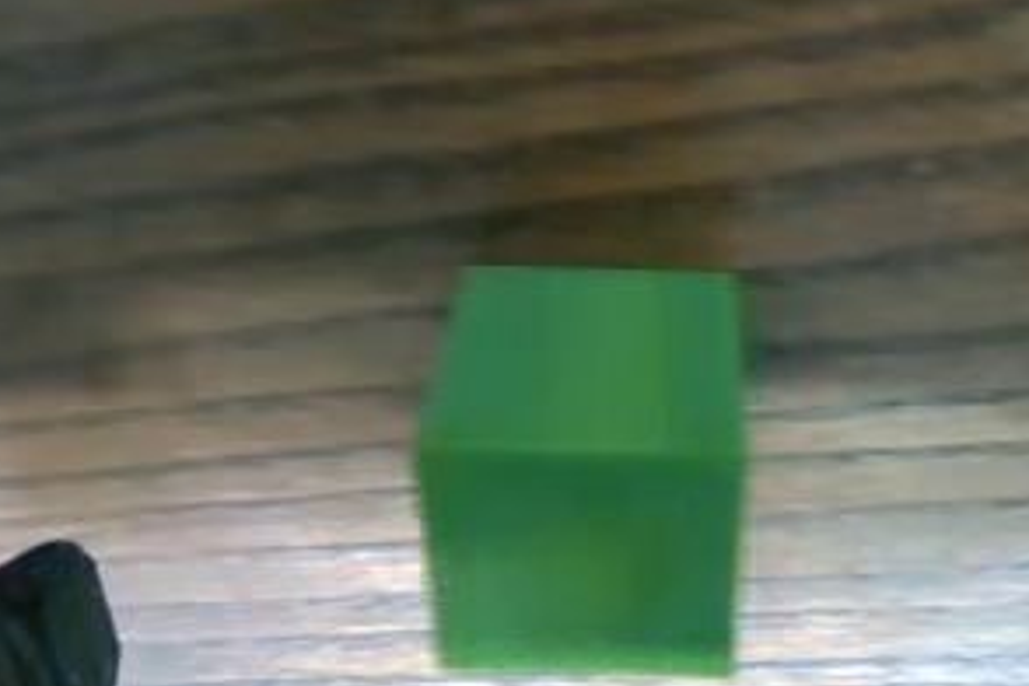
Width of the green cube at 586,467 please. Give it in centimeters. About 2.5 cm across.
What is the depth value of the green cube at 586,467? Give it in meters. 0.088 m, roughly.
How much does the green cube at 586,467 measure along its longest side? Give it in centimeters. Around 3.6 cm, longest side.
